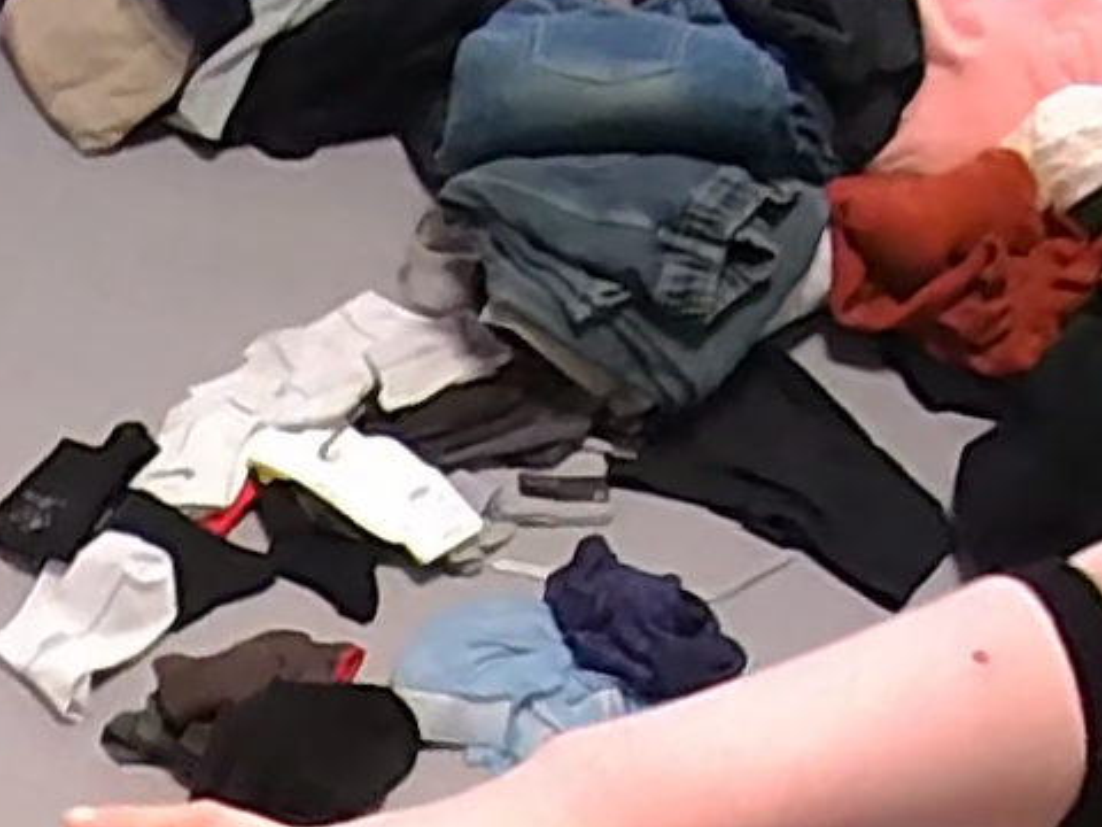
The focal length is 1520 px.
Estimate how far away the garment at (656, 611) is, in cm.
115.7
